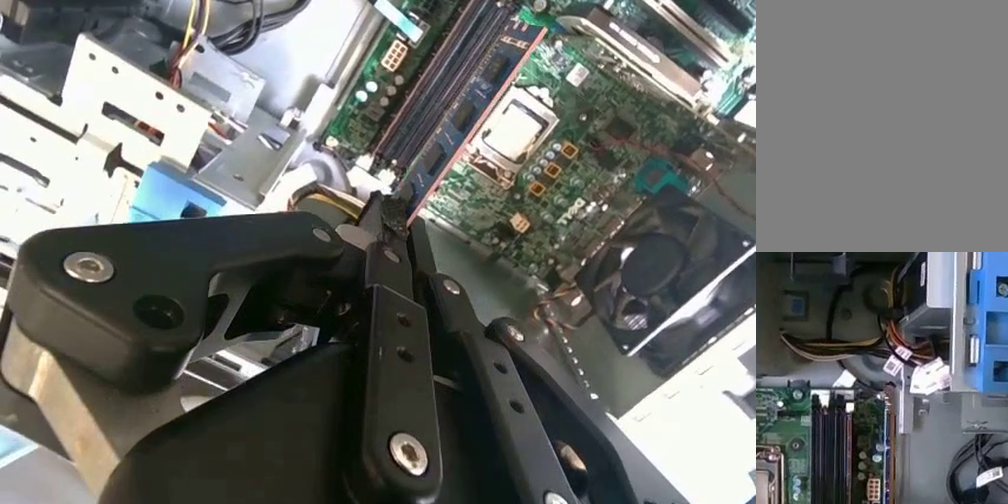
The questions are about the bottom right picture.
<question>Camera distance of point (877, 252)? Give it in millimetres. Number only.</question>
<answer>326</answer>
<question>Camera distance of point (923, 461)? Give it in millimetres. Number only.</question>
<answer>398</answer>
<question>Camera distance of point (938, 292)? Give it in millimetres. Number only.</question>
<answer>235</answer>
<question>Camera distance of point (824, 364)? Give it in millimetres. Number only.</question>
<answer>378</answer>
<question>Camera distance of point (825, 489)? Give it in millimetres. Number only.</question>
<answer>364</answer>
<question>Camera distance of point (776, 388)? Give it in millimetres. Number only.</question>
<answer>366</answer>
